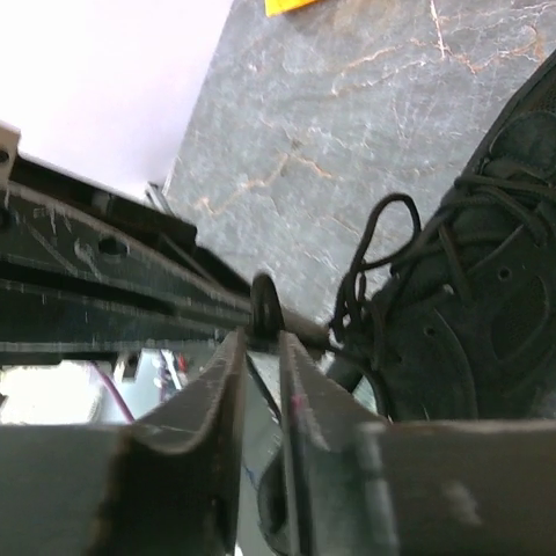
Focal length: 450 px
For the tongue to reach the shoe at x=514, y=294, which vertical direction in the image does it need to move?
Answer:
Down.
Quick check: is the hand left or right of the shoe in the frame?
Answer:
Left.
With a forward move of 2.9 cm, do the fingertips end up short of where they'd be level with the tongue? Reply YES or NO.
Answer:
YES.
Is the tool center point of the end effector to the left of the tongue? Reply YES or NO.
Answer:
YES.
